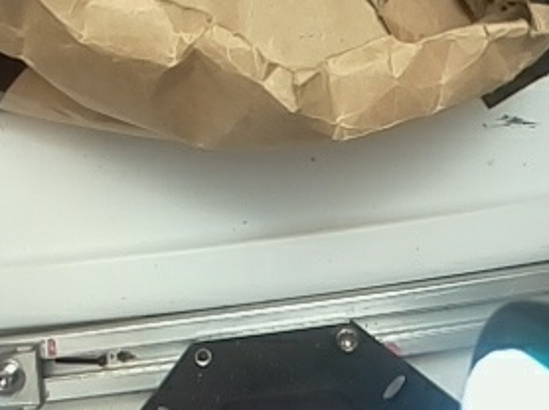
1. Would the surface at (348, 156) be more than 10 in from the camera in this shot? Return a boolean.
true
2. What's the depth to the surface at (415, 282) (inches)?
12.7 in
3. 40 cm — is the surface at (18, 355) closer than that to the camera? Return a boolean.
true
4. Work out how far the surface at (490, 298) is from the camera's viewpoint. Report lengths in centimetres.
32.8 cm
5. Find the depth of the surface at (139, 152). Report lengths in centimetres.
30.5 cm
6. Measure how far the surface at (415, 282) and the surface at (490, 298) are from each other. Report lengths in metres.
0.038 m
